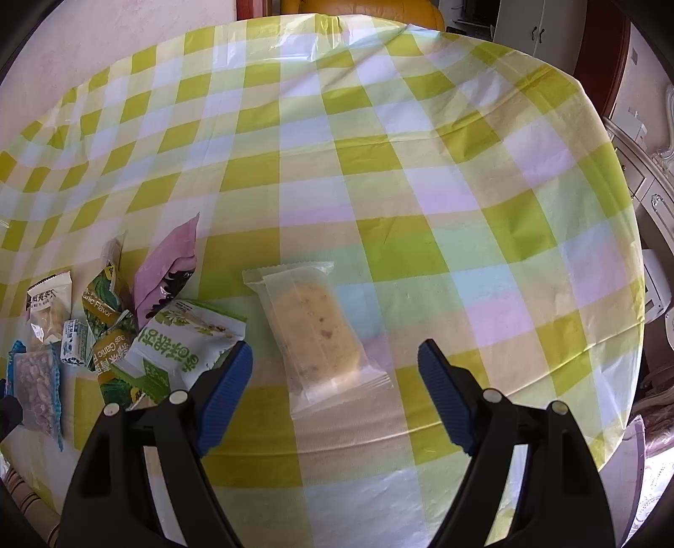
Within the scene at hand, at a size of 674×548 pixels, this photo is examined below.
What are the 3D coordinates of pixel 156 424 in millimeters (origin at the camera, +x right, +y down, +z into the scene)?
(-53, 43, 54)

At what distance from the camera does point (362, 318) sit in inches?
5.88

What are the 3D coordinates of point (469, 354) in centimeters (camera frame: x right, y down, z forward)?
(8.0, 4.6, 13.7)

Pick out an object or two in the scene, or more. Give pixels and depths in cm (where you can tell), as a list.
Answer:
- clear-wrapped yellow cake [315, 329]
- white-green packet [185, 337]: 10.5 cm

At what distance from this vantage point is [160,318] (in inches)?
4.34

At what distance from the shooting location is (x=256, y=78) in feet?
0.972

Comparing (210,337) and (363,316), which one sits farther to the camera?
(363,316)

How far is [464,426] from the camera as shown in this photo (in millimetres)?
64

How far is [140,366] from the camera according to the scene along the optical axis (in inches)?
3.82

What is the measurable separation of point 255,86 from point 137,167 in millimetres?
203

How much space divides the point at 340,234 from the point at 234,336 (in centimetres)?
10.2

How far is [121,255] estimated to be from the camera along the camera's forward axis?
168 mm

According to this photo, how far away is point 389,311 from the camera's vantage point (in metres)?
0.152

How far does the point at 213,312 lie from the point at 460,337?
0.146 metres

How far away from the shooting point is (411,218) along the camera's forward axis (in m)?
0.194

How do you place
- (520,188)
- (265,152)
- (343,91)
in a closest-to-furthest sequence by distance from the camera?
(520,188), (265,152), (343,91)

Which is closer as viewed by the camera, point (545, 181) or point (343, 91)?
point (545, 181)

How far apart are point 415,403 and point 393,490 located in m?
0.050
